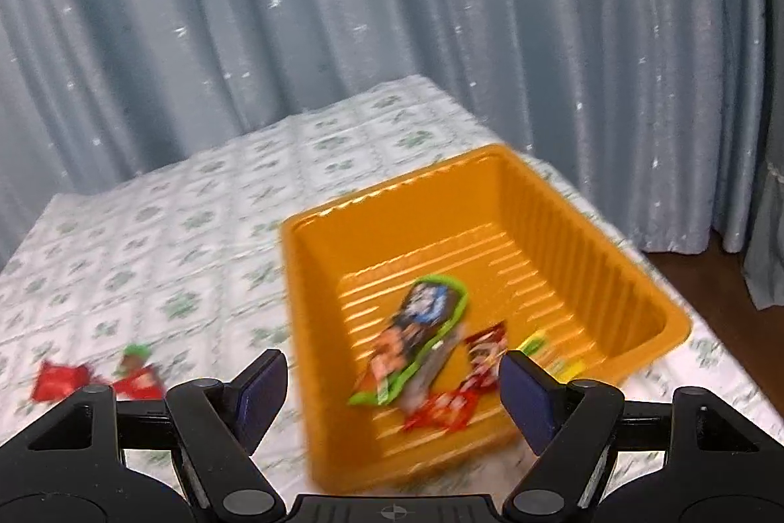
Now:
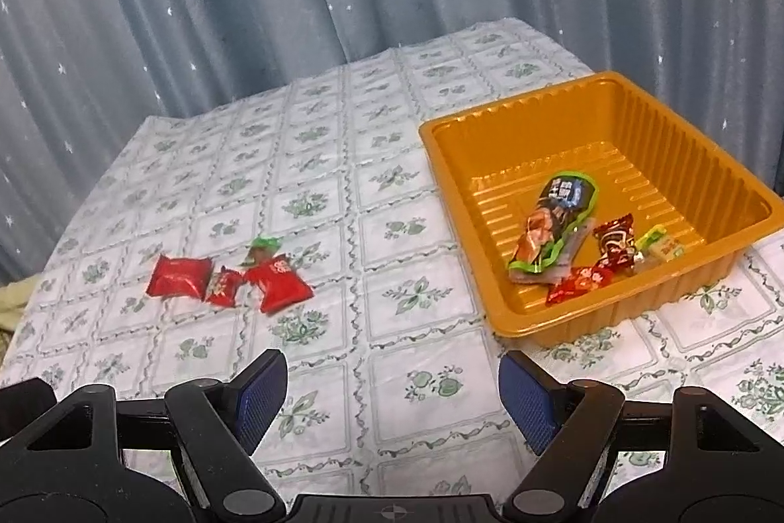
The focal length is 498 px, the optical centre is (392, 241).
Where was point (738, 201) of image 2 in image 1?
[628, 308]
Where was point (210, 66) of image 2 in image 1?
[113, 140]
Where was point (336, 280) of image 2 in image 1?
hidden
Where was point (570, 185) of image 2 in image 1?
[434, 292]
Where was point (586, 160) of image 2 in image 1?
[469, 247]
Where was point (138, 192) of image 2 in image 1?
[39, 280]
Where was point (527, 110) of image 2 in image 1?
[399, 197]
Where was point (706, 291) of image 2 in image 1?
hidden
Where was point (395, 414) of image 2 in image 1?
out of view
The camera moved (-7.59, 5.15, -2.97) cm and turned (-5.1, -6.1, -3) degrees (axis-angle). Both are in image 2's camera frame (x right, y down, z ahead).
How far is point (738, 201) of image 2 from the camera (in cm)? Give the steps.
Match in image 1: (628, 308)
Lens distortion: too large to triangulate
Estimated depth ~ 28.7 cm
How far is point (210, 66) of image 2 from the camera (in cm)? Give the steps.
Match in image 1: (113, 140)
Lens distortion: too large to triangulate
Estimated depth ~ 91.5 cm
